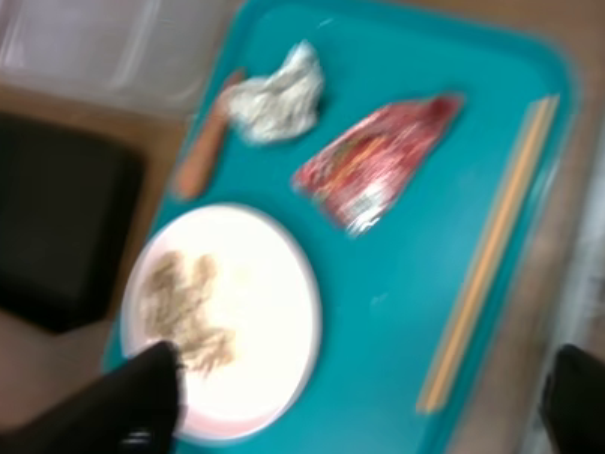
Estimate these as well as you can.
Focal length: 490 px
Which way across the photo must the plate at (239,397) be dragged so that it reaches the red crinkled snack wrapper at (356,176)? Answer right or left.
Right
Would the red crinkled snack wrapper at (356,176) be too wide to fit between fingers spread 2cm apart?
Yes
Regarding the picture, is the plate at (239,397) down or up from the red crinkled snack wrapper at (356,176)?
Down
